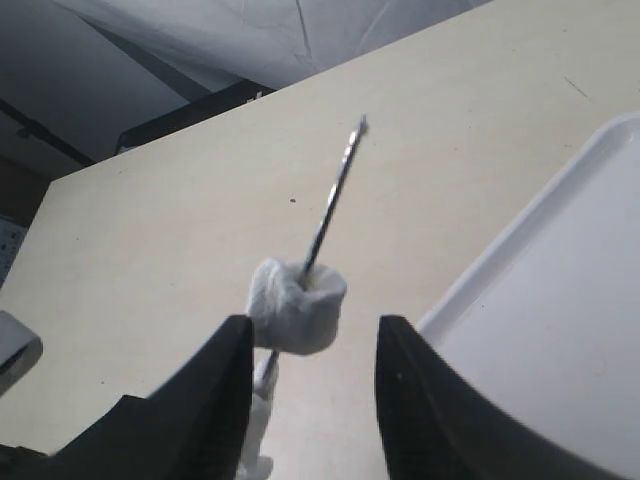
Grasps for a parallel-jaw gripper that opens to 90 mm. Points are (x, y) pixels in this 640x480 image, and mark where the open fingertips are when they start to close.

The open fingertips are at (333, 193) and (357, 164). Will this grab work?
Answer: No

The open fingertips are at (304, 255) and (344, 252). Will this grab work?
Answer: No

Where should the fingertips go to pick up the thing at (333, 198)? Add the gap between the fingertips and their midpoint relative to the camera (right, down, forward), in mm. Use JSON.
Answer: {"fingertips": [[325, 200], [353, 194]], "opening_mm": 33, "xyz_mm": [20, -21, 476]}

